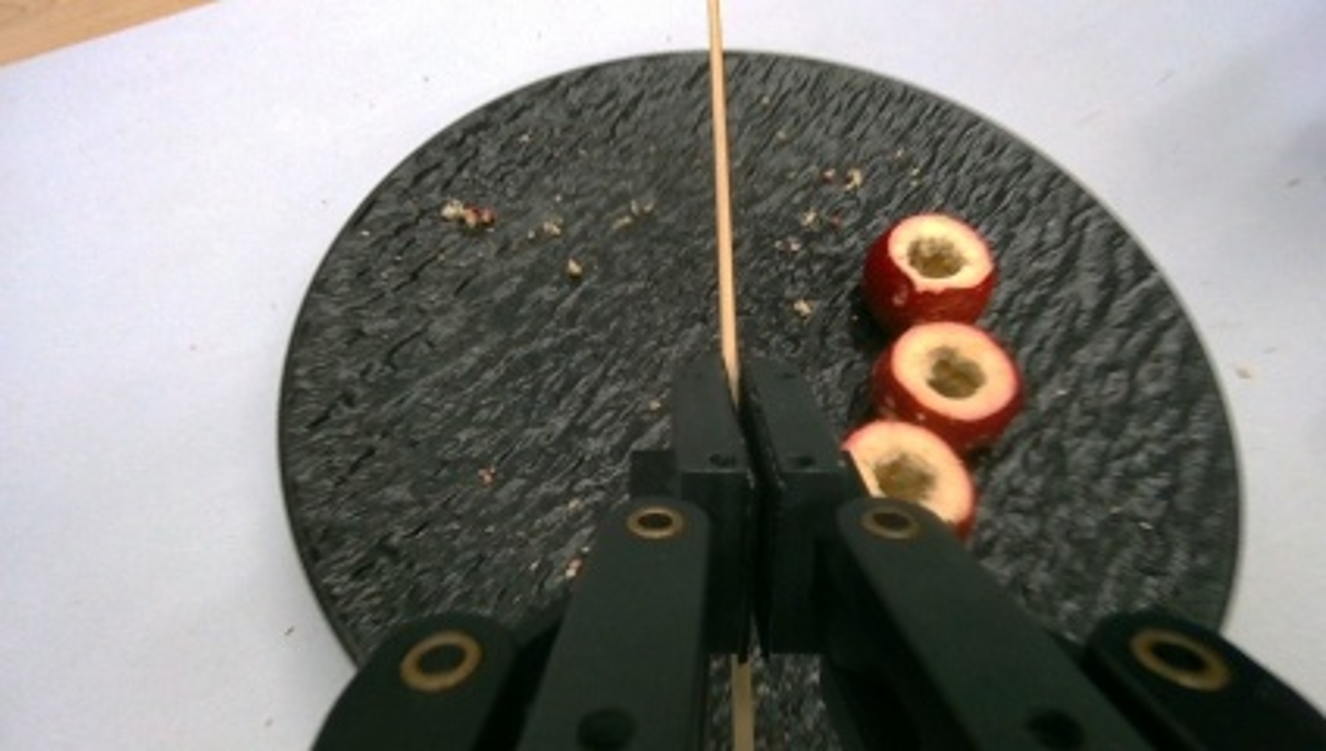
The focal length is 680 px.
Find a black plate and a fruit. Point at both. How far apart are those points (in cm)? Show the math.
Black plate: pixel (480, 364), depth ≈ 15.8 cm
Fruit: pixel (927, 280), depth ≈ 15.7 cm
Offset in the image plane ≈ 10.6 cm
Depth offset = 15.8 − 15.7 = 0.1 cm
Distance = √(offset in the image plane² + depth offset²) = √(10.6² + 0.1²) = 10.6 cm
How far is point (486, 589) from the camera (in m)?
0.13
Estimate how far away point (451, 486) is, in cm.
14.0
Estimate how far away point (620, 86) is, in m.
0.20
